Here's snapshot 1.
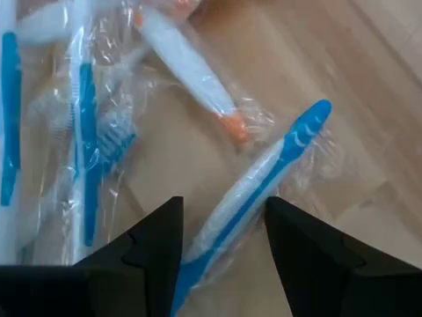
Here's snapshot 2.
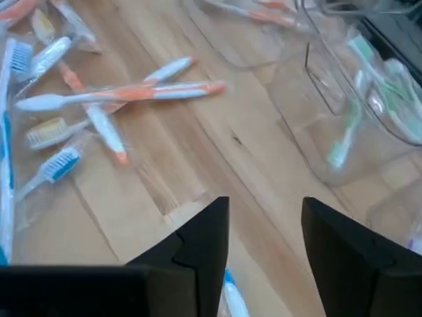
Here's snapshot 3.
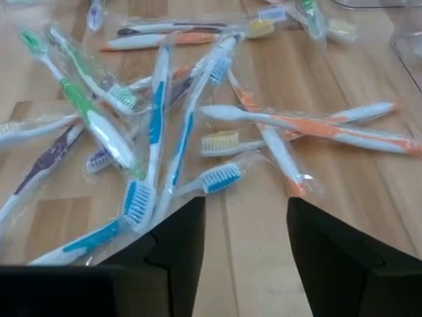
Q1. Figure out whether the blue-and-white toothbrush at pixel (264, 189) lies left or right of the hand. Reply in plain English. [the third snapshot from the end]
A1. I'd say right.

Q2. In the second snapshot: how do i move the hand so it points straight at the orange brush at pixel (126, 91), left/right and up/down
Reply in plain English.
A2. The offset is 11.3 cm left and 2.3 cm up.

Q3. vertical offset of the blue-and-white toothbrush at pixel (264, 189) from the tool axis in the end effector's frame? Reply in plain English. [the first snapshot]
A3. I'd say 0.8 cm up.

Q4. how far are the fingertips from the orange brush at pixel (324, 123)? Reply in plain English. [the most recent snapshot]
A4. It measures 14.6 cm.

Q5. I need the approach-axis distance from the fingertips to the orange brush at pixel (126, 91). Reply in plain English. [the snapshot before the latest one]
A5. 16.7 cm more.

